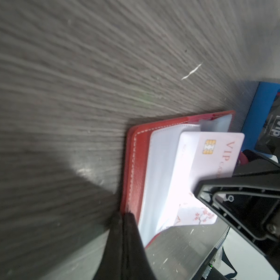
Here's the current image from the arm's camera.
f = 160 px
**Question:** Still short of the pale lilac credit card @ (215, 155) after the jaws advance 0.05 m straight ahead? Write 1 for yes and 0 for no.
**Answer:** 0

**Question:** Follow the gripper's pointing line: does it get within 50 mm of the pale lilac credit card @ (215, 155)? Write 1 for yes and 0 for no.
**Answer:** 0

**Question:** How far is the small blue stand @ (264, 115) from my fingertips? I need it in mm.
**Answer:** The small blue stand @ (264, 115) lies roughly 276 mm from the fingertips.

